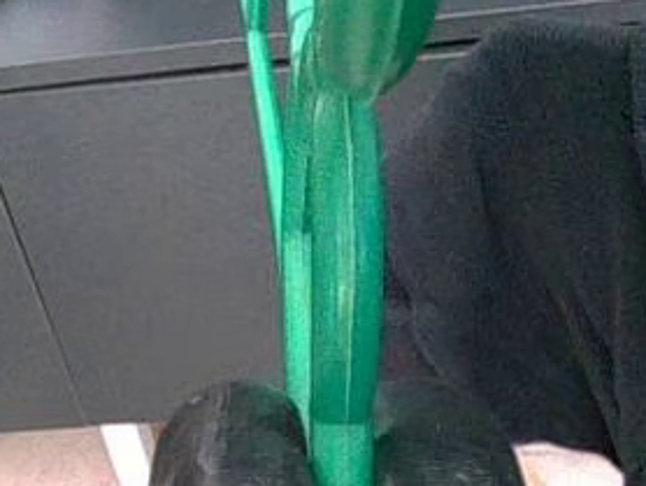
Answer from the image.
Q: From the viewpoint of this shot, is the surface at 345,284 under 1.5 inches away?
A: no
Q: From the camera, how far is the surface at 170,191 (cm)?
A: 63.6 centimetres
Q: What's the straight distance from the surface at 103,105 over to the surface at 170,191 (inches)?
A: 3.0 inches
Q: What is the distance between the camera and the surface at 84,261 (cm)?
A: 67.7 centimetres
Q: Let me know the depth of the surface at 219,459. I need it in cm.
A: 7.4 centimetres
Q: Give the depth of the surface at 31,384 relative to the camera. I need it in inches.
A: 30.0 inches
